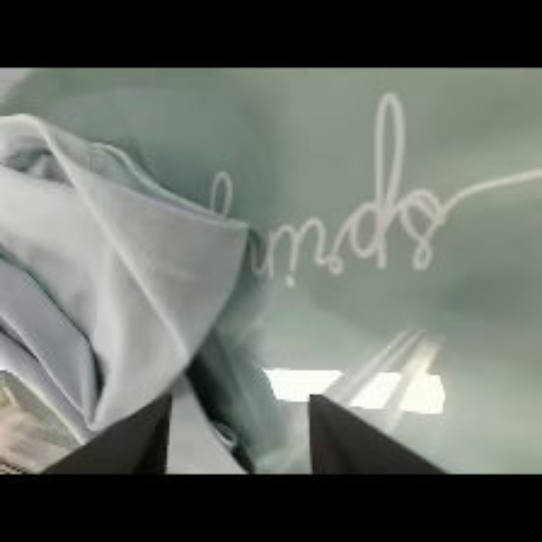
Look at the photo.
Q: The spot at pixel (446, 349) — depth, in millimetres? Leave out the unit.
A: 166
Q: How far is the spot at pixel (460, 114) from the spot at pixel (446, 349), in millimetres? Leave out the unit.
A: 68
Q: Distance of the spot at pixel (460, 114) from the lens, in millimetres? Leave out the unit.
A: 133
